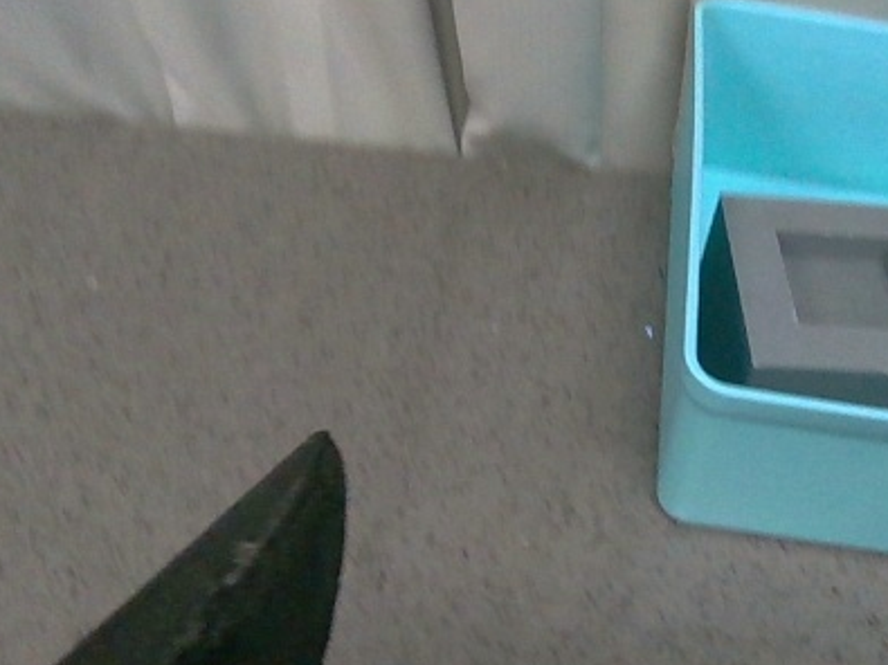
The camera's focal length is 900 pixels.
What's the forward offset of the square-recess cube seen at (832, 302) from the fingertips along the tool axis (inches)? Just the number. 8.8
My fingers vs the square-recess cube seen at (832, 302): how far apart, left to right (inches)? right 3.8
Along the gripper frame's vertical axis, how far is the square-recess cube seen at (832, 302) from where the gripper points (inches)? down 4.3
